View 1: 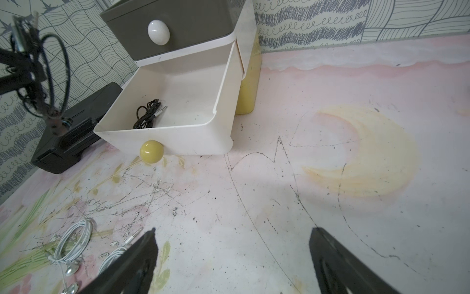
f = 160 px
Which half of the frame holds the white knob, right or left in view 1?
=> left
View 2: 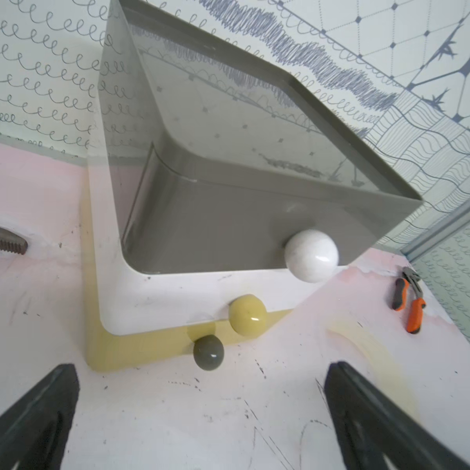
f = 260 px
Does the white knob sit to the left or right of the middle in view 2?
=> right
